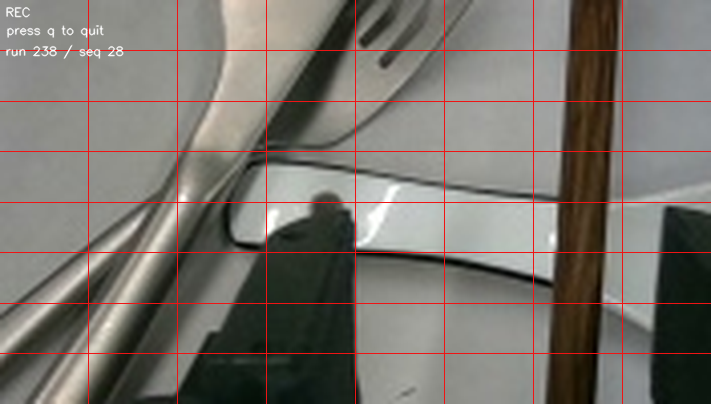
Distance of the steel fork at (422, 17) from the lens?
approximately 0.176 meters

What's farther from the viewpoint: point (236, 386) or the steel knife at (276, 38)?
the steel knife at (276, 38)

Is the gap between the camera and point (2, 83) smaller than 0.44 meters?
yep

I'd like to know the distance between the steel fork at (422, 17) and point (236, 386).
approximately 0.118 meters

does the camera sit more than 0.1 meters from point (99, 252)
yep

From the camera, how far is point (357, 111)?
approximately 0.173 meters

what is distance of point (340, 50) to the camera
approximately 0.174 meters

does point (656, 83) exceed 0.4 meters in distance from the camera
nope

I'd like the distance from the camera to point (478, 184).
approximately 0.172 meters

